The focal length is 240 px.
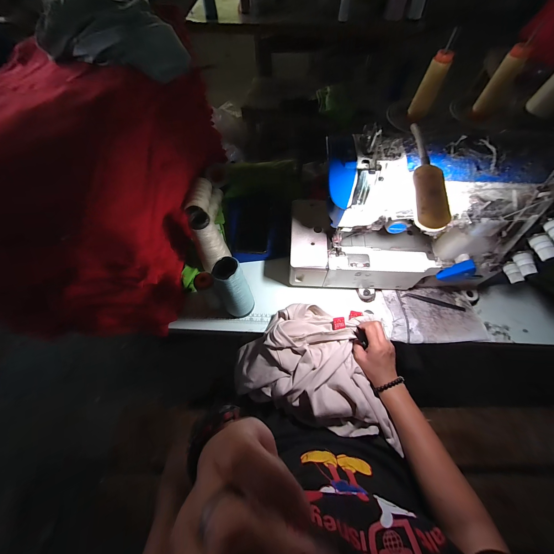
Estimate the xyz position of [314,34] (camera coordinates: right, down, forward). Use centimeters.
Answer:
(20.9, -135.3, 134.4)

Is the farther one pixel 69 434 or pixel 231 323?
pixel 69 434

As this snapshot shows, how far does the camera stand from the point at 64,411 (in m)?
1.114

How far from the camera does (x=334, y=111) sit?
126.6cm

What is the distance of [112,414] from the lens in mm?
1185

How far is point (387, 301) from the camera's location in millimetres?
556

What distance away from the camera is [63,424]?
1.135 metres

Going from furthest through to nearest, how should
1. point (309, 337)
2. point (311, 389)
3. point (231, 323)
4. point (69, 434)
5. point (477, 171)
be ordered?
point (69, 434) → point (231, 323) → point (309, 337) → point (311, 389) → point (477, 171)

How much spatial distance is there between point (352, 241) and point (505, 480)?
665 mm

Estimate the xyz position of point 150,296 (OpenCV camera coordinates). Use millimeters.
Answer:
(-245, 37, 467)

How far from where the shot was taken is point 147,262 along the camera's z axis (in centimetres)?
40.9

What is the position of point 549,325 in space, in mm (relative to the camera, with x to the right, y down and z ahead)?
(593, 107, 526)

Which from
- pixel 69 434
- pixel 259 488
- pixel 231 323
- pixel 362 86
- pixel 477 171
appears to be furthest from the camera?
pixel 362 86

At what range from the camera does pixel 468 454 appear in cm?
58.7

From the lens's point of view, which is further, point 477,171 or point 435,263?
point 435,263

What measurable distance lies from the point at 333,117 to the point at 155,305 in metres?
1.300

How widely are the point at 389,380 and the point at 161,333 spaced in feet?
1.580

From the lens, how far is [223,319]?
545 mm

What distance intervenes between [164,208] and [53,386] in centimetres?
119.2

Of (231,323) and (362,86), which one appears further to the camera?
(362,86)

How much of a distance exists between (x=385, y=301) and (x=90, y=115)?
0.637 metres

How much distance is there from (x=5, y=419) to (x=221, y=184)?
1493mm

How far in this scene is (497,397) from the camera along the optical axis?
104.0 centimetres
